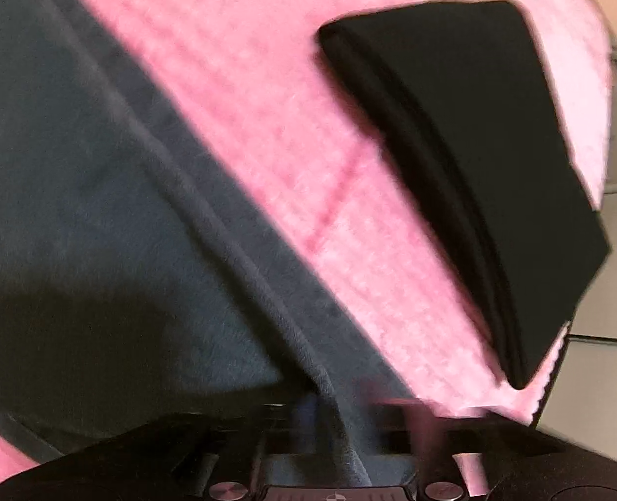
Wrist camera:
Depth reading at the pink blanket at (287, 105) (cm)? 17.8
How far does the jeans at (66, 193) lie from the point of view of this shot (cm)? 11.8
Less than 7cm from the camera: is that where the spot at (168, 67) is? nope
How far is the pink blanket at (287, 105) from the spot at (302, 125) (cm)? 1.3
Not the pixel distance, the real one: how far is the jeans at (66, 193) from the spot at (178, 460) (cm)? 10.7
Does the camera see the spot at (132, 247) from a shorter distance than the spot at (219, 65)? yep
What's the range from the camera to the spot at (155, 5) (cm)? 14.6
